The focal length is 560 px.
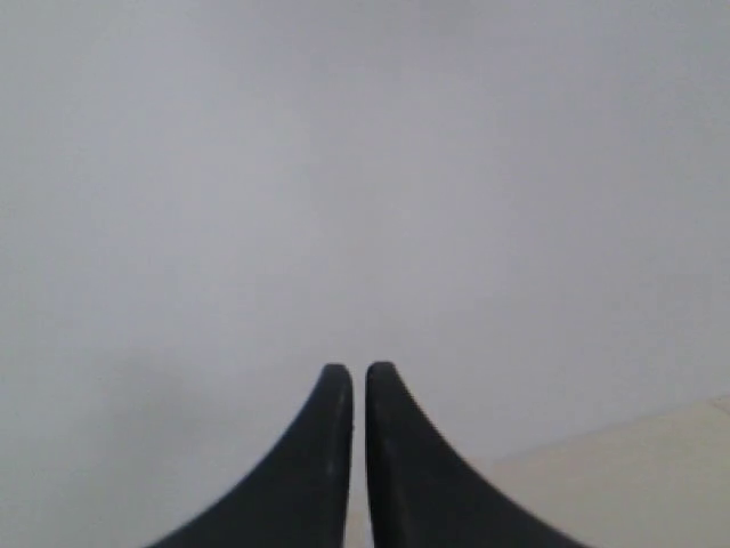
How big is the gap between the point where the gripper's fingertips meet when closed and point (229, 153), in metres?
0.469

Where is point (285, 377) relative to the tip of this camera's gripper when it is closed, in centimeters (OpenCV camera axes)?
(-8.9, 11.5, 53.4)

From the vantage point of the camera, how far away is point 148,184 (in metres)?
0.558

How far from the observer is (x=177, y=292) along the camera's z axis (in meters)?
0.585

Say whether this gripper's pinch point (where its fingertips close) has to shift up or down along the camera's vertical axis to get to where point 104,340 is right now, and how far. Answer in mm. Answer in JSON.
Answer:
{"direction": "down", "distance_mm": 63}

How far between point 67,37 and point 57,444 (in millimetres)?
425

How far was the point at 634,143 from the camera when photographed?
0.615 m

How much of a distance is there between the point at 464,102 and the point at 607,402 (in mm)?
381

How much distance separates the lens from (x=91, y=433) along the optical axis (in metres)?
0.621

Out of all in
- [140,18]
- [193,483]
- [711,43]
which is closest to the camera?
[140,18]

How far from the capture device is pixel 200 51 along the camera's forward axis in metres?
0.531

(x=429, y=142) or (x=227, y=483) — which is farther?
(x=227, y=483)

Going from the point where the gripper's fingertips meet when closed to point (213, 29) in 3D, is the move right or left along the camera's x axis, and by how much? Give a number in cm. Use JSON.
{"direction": "left", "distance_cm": 13.8}

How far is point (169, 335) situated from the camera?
2.021 feet

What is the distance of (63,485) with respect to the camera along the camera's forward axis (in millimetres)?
629

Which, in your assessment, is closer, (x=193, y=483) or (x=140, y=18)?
(x=140, y=18)

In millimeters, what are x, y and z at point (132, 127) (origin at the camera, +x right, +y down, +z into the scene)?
(-223, -120, 549)

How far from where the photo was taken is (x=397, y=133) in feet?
2.021

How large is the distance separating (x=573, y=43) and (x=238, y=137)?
363 mm

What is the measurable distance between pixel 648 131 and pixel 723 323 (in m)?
0.235

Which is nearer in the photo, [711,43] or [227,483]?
[711,43]

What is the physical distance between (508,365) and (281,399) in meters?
0.267

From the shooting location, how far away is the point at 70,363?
60.1 centimetres

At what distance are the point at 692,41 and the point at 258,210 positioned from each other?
0.495 m

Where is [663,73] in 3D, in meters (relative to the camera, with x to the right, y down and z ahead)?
(0.319, -0.188, 0.603)

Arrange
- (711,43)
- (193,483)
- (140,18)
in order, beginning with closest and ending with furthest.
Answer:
(140,18), (711,43), (193,483)

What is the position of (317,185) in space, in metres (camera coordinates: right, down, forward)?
(-0.050, -0.073, 0.625)
